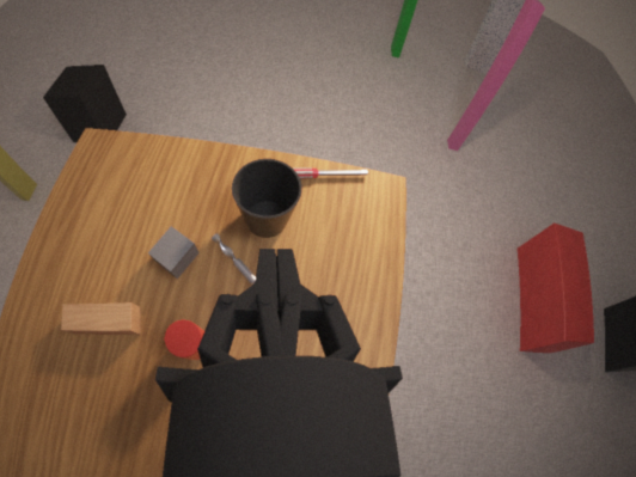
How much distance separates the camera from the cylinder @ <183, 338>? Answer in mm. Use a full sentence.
Relative to the camera, the cylinder @ <183, 338> sits at a depth of 316 mm.
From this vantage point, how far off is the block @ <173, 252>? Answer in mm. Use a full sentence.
The depth of the block @ <173, 252> is 381 mm.
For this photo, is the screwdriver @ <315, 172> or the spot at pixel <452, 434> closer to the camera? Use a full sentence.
Of the screwdriver @ <315, 172> and the spot at pixel <452, 434>, nearest the camera position is the screwdriver @ <315, 172>.
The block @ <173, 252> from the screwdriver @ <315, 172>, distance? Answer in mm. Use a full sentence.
The distance of the block @ <173, 252> from the screwdriver @ <315, 172> is about 230 mm.
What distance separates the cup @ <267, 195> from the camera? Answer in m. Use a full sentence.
The estimated depth of the cup @ <267, 195> from the camera is 0.45 m.
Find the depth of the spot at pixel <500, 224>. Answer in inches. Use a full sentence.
The z-distance from the camera to the spot at pixel <500, 224> is 63 in.
